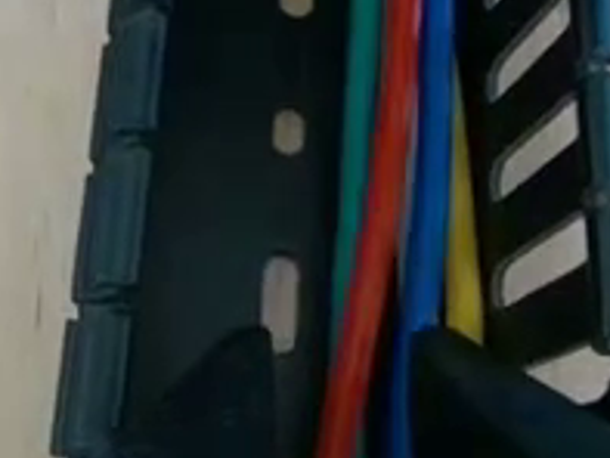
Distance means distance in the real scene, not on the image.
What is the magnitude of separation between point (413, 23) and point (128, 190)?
0.165 ft

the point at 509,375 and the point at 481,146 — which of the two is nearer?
the point at 509,375

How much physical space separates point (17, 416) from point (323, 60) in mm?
65

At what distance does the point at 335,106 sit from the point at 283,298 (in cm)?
2.9

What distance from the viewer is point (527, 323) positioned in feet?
0.395

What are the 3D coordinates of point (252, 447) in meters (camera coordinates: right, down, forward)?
(-0.004, 0.017, 0.081)

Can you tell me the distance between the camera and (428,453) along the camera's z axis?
0.090m

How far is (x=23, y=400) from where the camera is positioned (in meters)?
0.124

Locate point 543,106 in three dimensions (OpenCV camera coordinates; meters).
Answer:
(0.029, -0.015, 0.124)

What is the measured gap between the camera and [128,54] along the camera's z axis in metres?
0.115

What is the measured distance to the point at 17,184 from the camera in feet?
0.434

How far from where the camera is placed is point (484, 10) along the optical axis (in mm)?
140

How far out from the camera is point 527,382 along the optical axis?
9.0cm

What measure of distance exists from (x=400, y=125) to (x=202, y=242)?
0.099 ft

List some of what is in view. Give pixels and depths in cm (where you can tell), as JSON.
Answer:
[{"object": "cables", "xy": [394, 109]}, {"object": "slotted tray", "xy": [546, 103], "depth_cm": 12.3}]

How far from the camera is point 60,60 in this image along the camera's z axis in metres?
0.139

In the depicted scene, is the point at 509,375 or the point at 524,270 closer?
the point at 509,375
